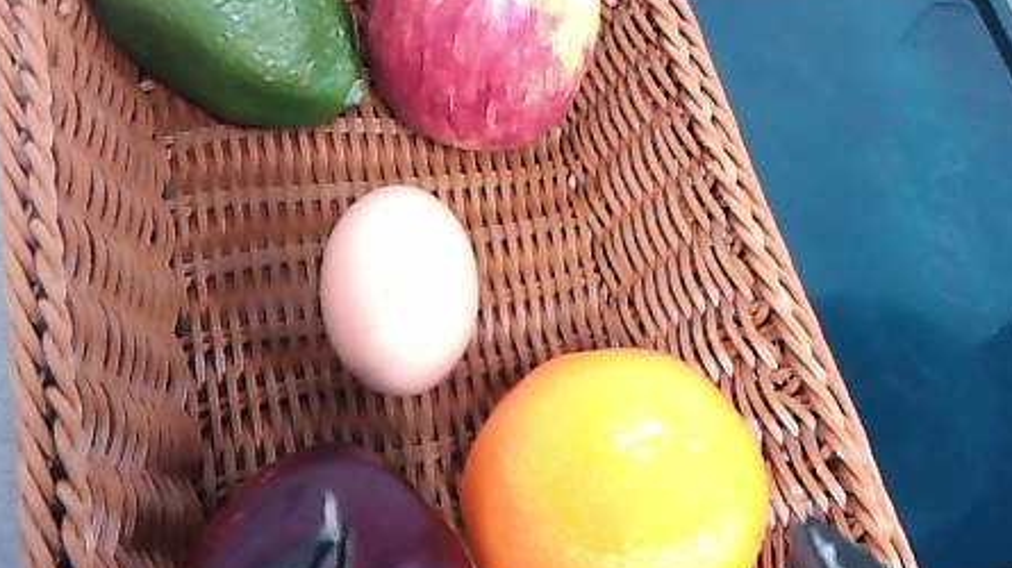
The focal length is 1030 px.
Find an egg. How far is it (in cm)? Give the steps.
Position in the image: (399, 287)
Endpoints: (399, 185), (399, 394)
Size in the image = 394 - 185 = 209 px
Physical size ≈ 5.9 cm
Distance = focal length × physical size / size in the image = 1030 × 5.9 / 209 = 29.1 cm
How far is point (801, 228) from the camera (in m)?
0.380
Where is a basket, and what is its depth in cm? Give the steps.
Position in the image: (98, 307)
Endpoints: (13, 346), (804, 288)
Size in the image = √((804 - 13)² + (346 - 288)²) = 793 px
Physical size ≈ 19.8 cm
Distance = focal length × physical size / size in the image = 1030 × 19.8 / 793 = 25.7 cm
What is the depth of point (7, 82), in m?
0.255
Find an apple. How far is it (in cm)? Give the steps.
Position in the image: (480, 19)
Endpoints: (366, 5), (595, 38)
Size in the image = √((595 - 366)² + (38 - 5)²) = 231 px
Physical size ≈ 6.8 cm
Distance = focal length × physical size / size in the image = 1030 × 6.8 / 231 = 30.3 cm
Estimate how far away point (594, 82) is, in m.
0.350
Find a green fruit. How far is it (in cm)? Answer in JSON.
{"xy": [226, 5], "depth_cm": 28.6}
